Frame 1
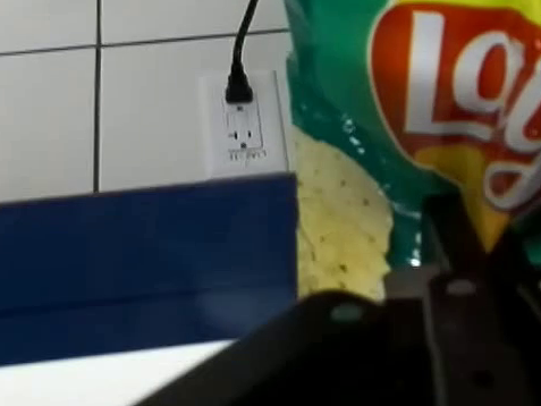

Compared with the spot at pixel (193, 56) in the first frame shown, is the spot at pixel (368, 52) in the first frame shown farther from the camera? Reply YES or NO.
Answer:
NO
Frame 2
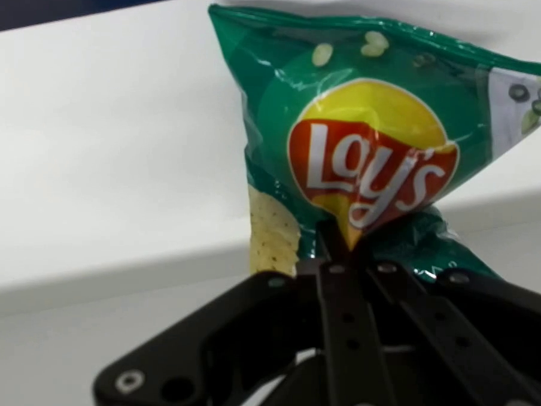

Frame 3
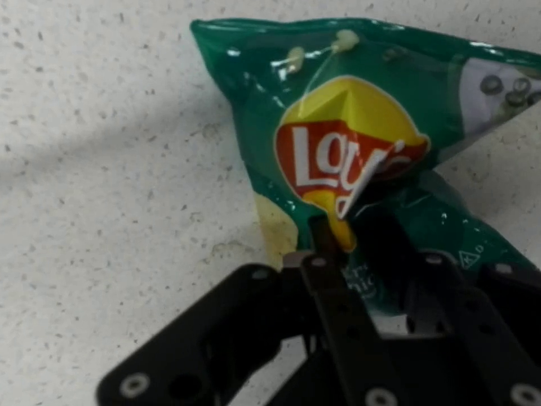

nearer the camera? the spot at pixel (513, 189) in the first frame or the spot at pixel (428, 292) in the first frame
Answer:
The spot at pixel (428, 292) in the first frame.
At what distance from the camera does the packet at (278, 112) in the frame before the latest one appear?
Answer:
It's about 14.5 centimeters away.
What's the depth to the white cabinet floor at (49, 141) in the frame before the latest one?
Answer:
The white cabinet floor at (49, 141) in the frame before the latest one sits about 21.5 centimeters away.
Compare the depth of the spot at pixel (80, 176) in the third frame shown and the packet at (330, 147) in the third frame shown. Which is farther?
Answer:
The spot at pixel (80, 176) in the third frame shown is further away.
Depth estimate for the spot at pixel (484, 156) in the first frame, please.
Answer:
About 14.5 centimeters.
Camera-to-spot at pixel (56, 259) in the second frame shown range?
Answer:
Looks like 34.0 centimeters.
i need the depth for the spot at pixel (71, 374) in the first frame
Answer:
Maybe 33.6 centimeters.
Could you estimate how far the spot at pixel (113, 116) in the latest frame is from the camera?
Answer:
Its depth is about 17.1 centimeters.
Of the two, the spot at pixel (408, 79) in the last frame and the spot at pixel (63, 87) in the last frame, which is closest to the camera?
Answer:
I'd say the spot at pixel (408, 79) in the last frame.
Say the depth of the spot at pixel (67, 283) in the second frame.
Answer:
38.3 centimeters.
